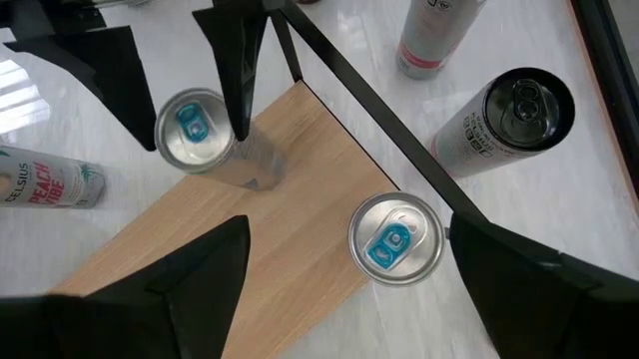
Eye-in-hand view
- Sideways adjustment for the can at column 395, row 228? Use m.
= 0.030 to the right
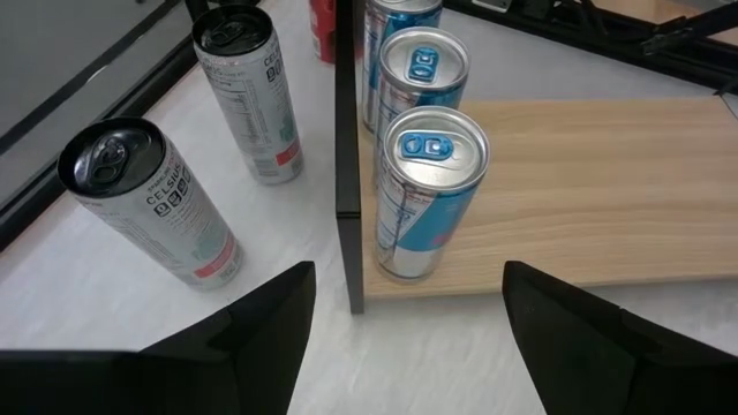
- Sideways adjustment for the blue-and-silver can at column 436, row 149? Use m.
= 0.021 to the right
